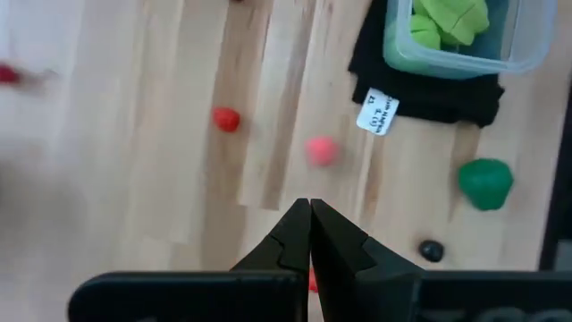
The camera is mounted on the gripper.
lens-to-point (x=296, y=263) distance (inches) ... 2.4
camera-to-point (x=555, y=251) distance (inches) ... 13.6
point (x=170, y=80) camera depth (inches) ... 11.4
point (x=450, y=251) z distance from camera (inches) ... 13.1
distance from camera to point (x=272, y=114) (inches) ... 11.9
